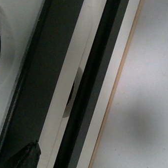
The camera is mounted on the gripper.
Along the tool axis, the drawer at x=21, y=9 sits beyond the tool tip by 1.6 centimeters.
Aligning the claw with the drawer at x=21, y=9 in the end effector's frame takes 4.2 centimeters to the left and 6.1 centimeters up.
